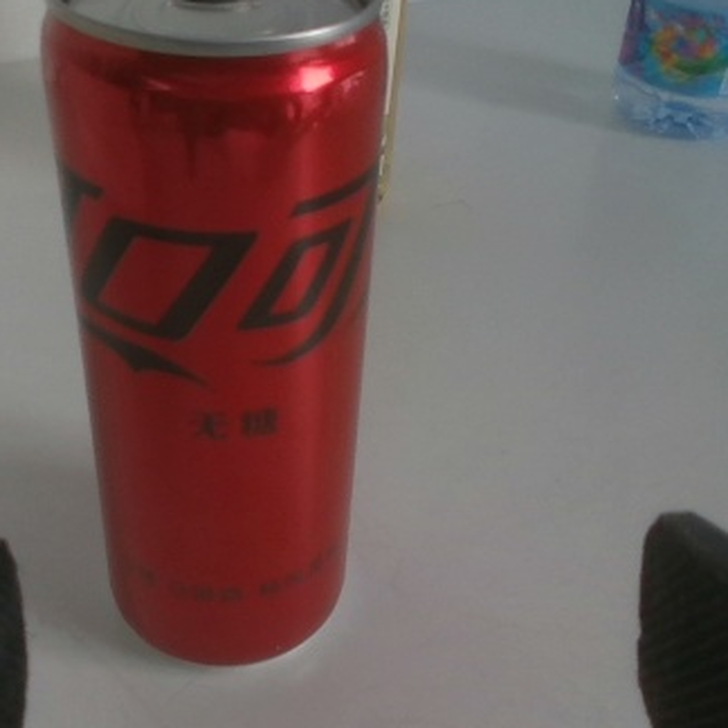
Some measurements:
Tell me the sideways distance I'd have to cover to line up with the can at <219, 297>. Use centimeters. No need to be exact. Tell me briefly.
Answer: To be in line with the can at <219, 297>, the fingertips should slide 2 centimeters left.
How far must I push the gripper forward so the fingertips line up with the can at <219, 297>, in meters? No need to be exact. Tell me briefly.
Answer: To be level with the can at <219, 297>, the gripper must still advance 0.05 meters.
